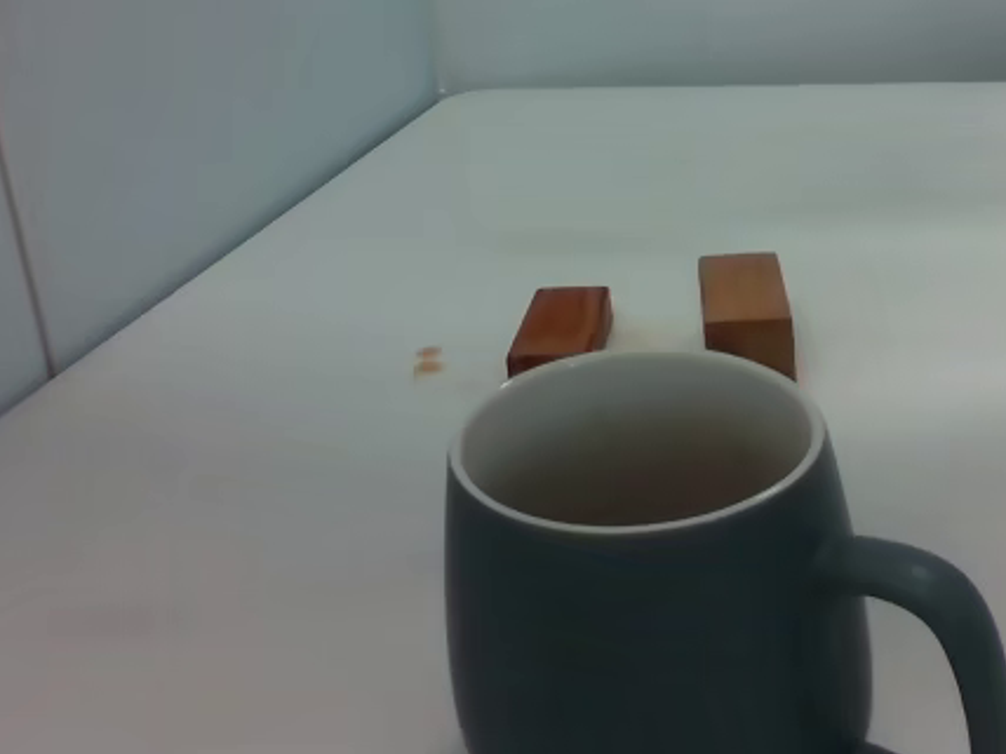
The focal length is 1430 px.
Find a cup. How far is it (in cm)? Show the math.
Pixel: (664, 576)
Edge pixels: (447, 559), (941, 559)
Size in pixels = 941 - 447 = 494 px
Physical size ≈ 9.8 cm
Distance from the camera = focal length · physical size / size in pixels = 1430 · 9.8 / 494 = 28.4 cm
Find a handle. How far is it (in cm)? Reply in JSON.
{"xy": [903, 576], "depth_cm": 27.2}
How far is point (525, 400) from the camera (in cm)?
33.4
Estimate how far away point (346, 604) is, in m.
0.414
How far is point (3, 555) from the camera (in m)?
0.465
